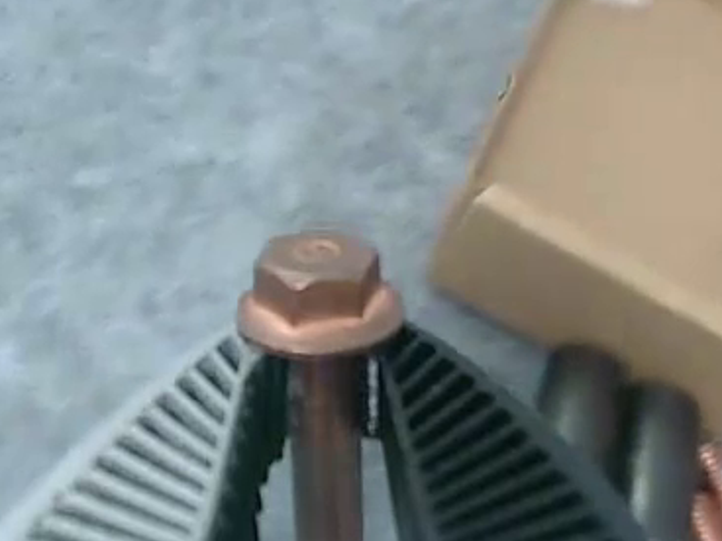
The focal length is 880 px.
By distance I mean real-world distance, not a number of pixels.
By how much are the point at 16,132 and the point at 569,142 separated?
5.51 inches

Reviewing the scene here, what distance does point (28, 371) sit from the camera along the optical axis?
0.581ft

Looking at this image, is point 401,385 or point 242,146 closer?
point 401,385

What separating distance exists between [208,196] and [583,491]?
0.445 feet

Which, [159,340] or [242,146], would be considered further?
[242,146]

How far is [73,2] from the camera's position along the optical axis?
22.5 centimetres

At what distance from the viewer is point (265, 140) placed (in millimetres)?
218

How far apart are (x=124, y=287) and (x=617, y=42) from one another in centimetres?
16.3

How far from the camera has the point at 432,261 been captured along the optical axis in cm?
19.9

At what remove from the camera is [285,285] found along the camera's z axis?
111mm

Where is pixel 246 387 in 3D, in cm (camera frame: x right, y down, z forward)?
(-1.4, 1.4, 10.9)

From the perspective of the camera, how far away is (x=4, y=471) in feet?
0.548

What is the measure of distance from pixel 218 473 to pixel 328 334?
2.5cm

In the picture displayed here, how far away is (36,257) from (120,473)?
0.348ft

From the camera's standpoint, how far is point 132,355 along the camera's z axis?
18.3cm

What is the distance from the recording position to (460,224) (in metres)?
0.181

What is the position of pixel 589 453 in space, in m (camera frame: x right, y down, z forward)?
(0.047, 0.038, 0.182)

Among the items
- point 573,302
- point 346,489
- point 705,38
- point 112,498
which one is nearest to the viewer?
point 112,498

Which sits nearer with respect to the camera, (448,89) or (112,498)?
(112,498)

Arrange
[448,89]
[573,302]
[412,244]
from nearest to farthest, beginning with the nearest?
1. [573,302]
2. [412,244]
3. [448,89]

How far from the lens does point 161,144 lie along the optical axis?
21.0 cm

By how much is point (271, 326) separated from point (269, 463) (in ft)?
0.060

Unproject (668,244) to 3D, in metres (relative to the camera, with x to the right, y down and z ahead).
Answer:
(0.081, -0.007, 0.232)
